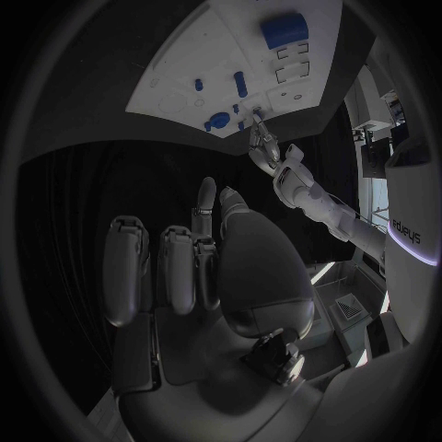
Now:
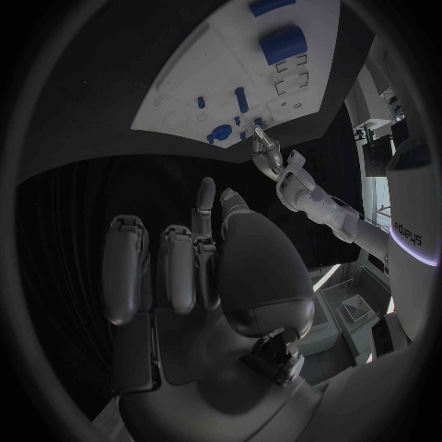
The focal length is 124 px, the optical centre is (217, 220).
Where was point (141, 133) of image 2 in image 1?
[136, 116]
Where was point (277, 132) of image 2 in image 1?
[276, 124]
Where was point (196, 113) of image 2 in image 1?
[193, 97]
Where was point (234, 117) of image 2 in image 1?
[232, 104]
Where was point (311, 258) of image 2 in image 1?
[308, 257]
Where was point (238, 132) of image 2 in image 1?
[237, 121]
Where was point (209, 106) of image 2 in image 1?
[207, 90]
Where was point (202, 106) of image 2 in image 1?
[199, 89]
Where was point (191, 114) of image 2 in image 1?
[189, 98]
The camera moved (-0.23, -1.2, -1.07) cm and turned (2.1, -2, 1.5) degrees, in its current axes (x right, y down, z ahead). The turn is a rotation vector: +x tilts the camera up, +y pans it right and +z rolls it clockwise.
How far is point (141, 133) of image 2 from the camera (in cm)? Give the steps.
Match in image 1: (136, 116)
Lens distortion: too large to triangulate
Depth ≈ 23.3 cm
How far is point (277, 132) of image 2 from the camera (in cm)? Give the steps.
Match in image 1: (276, 124)
Lens distortion: too large to triangulate
Depth ≈ 43.4 cm
